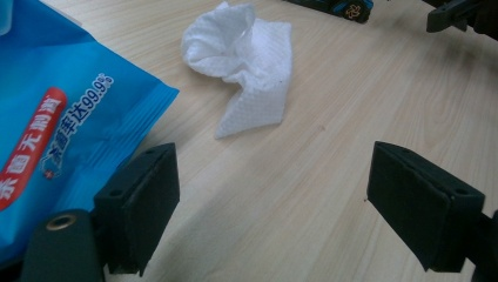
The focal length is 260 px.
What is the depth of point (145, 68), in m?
0.189
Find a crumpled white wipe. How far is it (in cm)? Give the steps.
Location: (244, 58)
Edges: (204, 74), (292, 51)
Size in pixels = √((292 − 204)² + (74 − 51)²) = 91 px
Real size ≈ 6.5 cm
Depth = focal length × real size / size in pixels = 260 × 6.5 / 91 = 18.6 cm
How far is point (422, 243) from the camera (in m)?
0.070
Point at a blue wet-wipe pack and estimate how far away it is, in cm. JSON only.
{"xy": [53, 128], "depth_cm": 9.2}
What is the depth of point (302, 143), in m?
0.184
